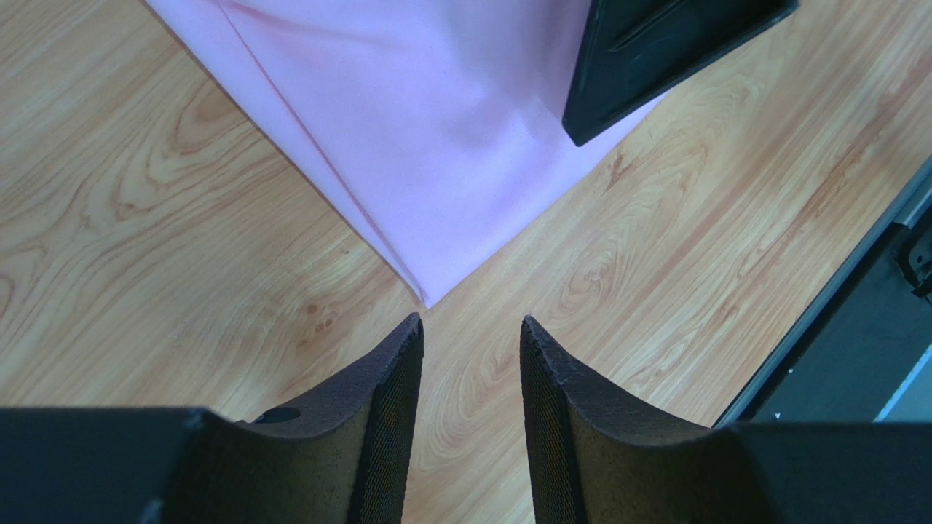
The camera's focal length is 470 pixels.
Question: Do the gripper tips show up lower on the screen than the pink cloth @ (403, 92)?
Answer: yes

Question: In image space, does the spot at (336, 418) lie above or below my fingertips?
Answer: below

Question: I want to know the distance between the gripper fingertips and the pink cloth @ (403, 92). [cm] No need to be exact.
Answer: about 14 cm

